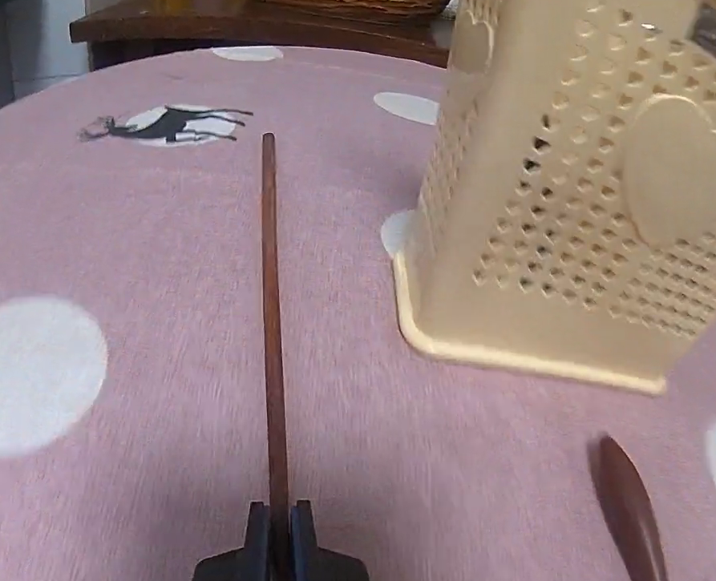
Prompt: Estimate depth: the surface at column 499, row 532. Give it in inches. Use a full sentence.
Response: In camera coordinates, the surface at column 499, row 532 has a depth of 5.2in.

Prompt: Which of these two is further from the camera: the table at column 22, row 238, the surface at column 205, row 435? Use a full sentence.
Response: Of the table at column 22, row 238 and the surface at column 205, row 435, the camera is farther from the table at column 22, row 238.

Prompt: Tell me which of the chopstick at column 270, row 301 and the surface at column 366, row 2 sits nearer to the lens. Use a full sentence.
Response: Between the surface at column 366, row 2 and the chopstick at column 270, row 301, the nearer to the camera turns out to be the chopstick at column 270, row 301.

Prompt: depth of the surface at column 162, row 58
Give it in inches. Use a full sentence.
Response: Measured from the camera, the surface at column 162, row 58 is 15.9in away.

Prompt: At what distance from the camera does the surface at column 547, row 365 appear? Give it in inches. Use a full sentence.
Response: The range from the camera to the surface at column 547, row 365 is 7.2in.

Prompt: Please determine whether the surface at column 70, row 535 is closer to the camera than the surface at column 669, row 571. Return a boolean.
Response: true

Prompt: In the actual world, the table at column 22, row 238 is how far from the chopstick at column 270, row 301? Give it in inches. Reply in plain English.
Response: Straight-line distance, the table at column 22, row 238 to the chopstick at column 270, row 301: 4.8in.

